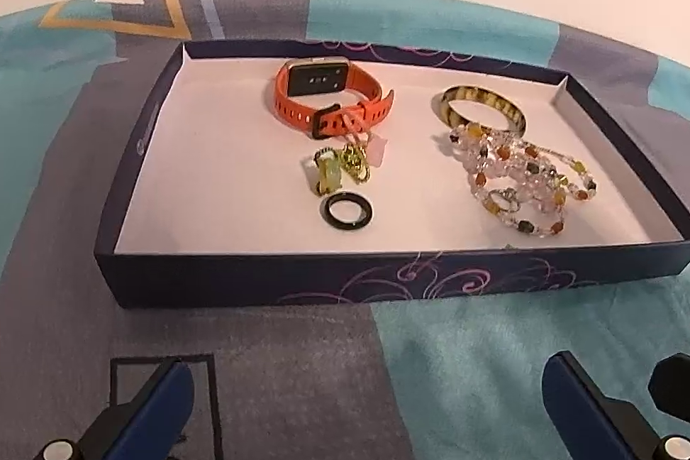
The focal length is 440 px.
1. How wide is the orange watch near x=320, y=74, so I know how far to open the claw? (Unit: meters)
Close to 0.069 m.
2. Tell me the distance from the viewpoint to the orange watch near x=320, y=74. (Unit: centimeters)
It's roughly 26.3 cm from the lens.
